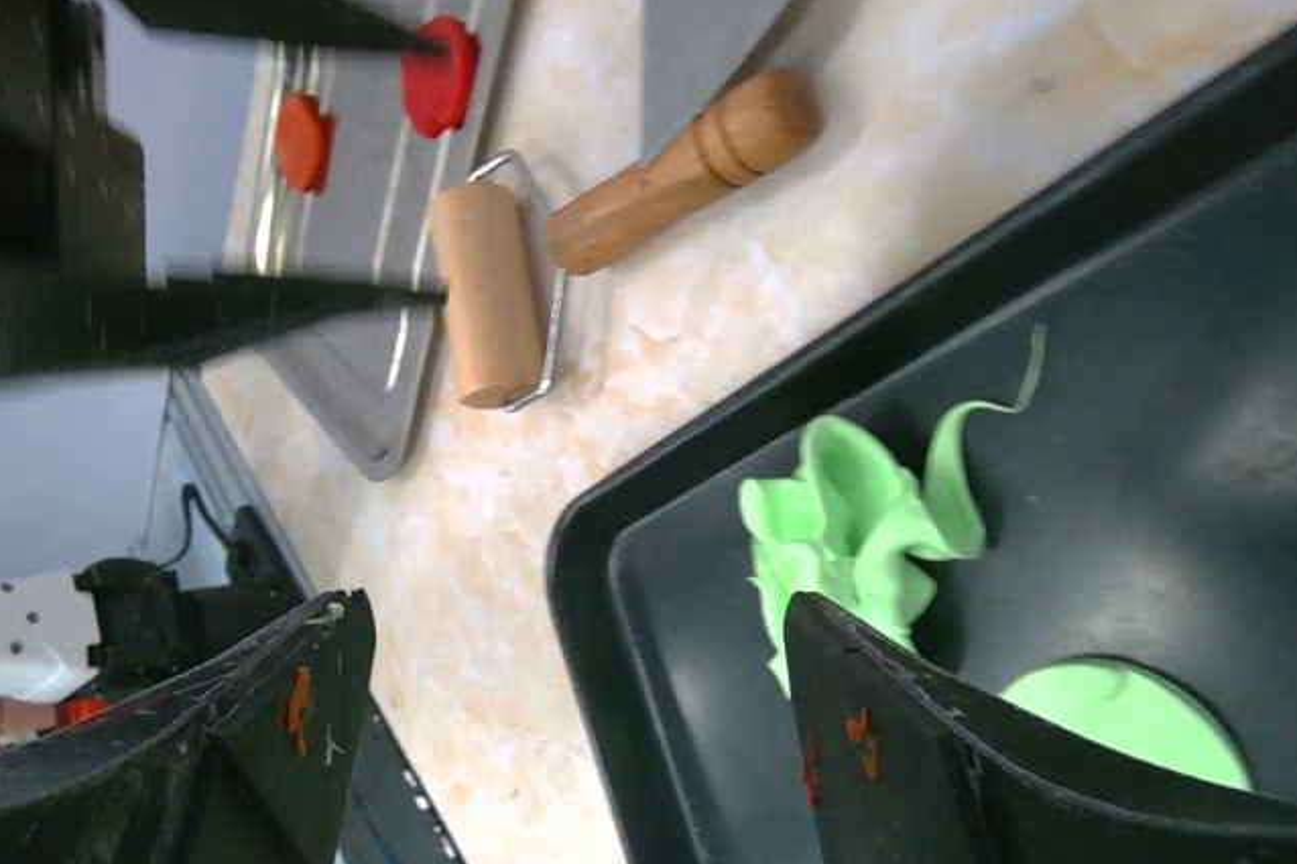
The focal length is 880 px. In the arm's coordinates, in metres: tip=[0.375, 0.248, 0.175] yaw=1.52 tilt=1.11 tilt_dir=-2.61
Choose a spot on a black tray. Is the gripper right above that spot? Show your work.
Black tray: at (1214, 480)
Going straight down, the gripper lands at: (960, 553)
Gap right in the picture ≈ 0.058 m
Gap up in the picture ≈ 0.021 m
Picture right, in the arm's axes = (cos(yaw), sin(yaw)) = (cos(1.52), sin(1.52)) = (0.051, 0.999)
Picture up, in the arm's axes = (-sin(yaw), cos(yaw)) = (-0.999, 0.051)
Move = gap right × picture right + gap up × picture up = 0.058 × (0.051, 0.999) + 0.021 × (-0.999, 0.051) = (-0.018, 0.059) m
Goal = tip + move = (0.375, 0.248) + (-0.018, 0.059) = (0.357, 0.307) m
Length of the move = √((-0.018)² + 0.059²) = 0.062 m
Lined up (within 0.02 m)? 0.062 ≥ 0.02, so no
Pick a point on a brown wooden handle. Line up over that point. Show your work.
Brown wooden handle: at (755, 129)
Going straight down, the gripper lands at: (960, 553)
Gap right in the picture ≈ -0.060 m
Gap up in the picture ≈ 0.131 m
Picture right, in the arm's axes = (cos(yaw), sin(yaw)) = (cos(1.52), sin(1.52)) = (0.051, 0.999)
Picture up, in the arm's axes = (-sin(yaw), cos(yaw)) = (-0.999, 0.051)
Move = gap right × picture right + gap up × picture up = -0.060 × (0.051, 0.999) + 0.131 × (-0.999, 0.051) = (-0.134, -0.053) m
Goal = tip + move = (0.375, 0.248) + (-0.134, -0.053) = (0.241, 0.195) m
Length of the move = √((-0.134)² + (-0.053)²) = 0.144 m
Lined up before the move (within 0.02 m)? 0.144 ≥ 0.02, so no
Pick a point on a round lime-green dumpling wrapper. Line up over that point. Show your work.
Round lime-green dumpling wrapper: at (1100, 698)
Going straight down, the gripper lands at: (960, 553)
Gap right in the picture ≈ 0.035 m
Gap up in the picture ≈ -0.035 m
Picture right, in the arm's axes = (cos(yaw), sin(yaw)) = (cos(1.52), sin(1.52)) = (0.051, 0.999)
Picture up, in the arm's axes = (-sin(yaw), cos(yaw)) = (-0.999, 0.051)
Move = gap right × picture right + gap up × picture up = 0.035 × (0.051, 0.999) + (-0.035) × (-0.999, 0.051) = (0.037, 0.033) m
Goal = tip + move = (0.375, 0.248) + (0.037, 0.033) = (0.412, 0.281) m
Length of the move = √(0.037² + 0.033²) = 0.050 m
Lined up before the move (within 0.02 m)? 0.050 ≥ 0.02, so no
